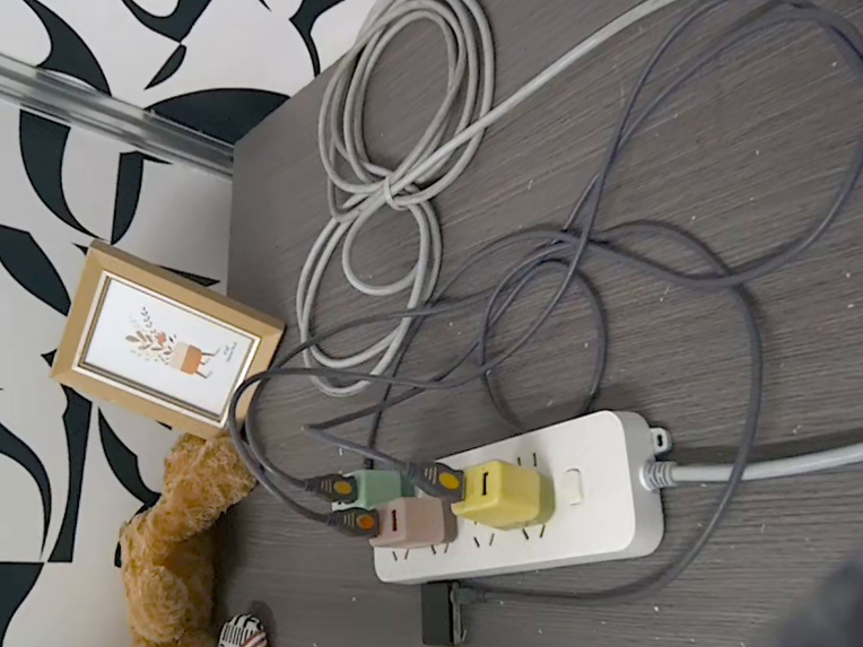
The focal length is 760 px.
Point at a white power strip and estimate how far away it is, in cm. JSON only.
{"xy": [587, 453], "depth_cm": 42.7}
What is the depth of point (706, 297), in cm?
41.7
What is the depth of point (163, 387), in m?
0.753
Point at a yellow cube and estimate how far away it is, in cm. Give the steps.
Location: (504, 491)
Edge pixels: (464, 485), (551, 508)
Apparent size = √((551 - 464)² + (508 - 485)²) = 90 px
Actual size ≈ 5.2 cm
Distance = focal length · actual size / apparent size = 760 · 5.2 / 90 = 43.9 cm
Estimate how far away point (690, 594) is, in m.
0.404
